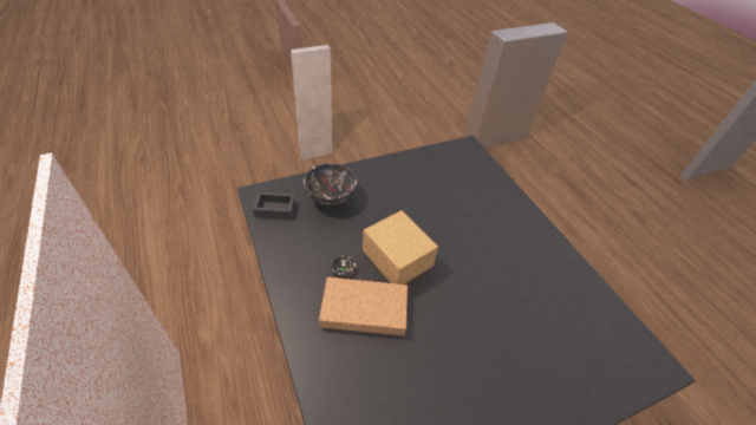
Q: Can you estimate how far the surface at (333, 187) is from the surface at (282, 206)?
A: 14.1 cm
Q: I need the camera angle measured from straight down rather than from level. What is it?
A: 43 deg
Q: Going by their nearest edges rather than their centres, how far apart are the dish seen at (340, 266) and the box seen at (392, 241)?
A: 3.8 cm
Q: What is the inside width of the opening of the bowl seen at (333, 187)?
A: 12.3 cm
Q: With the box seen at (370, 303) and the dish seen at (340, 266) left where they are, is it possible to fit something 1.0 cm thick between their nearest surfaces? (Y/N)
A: Y
